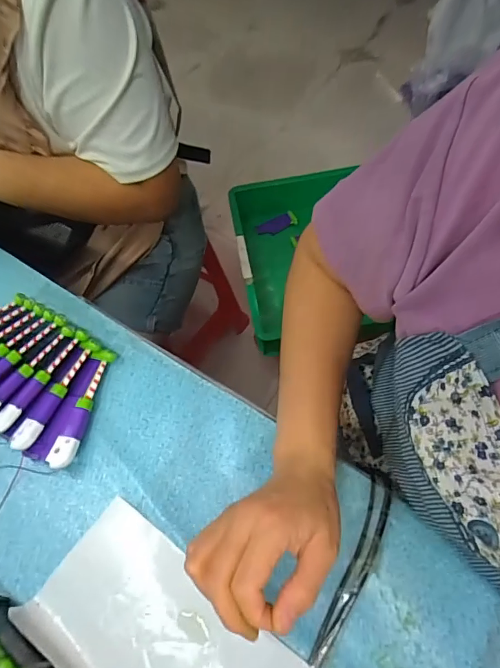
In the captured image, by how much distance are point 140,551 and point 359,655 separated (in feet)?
0.599

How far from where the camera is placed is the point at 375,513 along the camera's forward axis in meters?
0.351

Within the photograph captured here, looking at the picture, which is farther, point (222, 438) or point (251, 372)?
point (251, 372)

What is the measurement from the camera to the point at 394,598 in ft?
1.061

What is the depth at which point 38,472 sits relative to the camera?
390 mm

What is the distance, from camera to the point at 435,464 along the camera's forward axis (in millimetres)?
258

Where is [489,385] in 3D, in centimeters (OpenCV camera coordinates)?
(12.4, 2.7, 22.1)

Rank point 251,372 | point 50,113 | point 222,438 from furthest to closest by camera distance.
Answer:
point 251,372, point 50,113, point 222,438

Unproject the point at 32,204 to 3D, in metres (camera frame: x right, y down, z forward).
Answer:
(-0.273, -0.162, 0.536)

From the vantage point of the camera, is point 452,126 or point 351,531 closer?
point 452,126

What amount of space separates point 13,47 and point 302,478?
504 mm

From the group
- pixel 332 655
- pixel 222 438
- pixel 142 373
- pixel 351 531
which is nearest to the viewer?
pixel 332 655

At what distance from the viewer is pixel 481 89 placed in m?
0.188

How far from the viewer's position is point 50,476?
38.8cm

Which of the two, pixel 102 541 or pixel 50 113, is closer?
pixel 102 541

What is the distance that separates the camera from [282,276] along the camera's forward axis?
3.129 ft

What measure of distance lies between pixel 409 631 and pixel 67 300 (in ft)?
1.476

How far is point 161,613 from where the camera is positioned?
0.329 m

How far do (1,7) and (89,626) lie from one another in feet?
1.852

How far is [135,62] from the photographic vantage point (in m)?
0.498

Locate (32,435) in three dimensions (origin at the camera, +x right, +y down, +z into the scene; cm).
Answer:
(-19.3, 8.9, 37.8)

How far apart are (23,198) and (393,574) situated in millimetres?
557

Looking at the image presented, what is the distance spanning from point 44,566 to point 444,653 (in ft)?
1.028
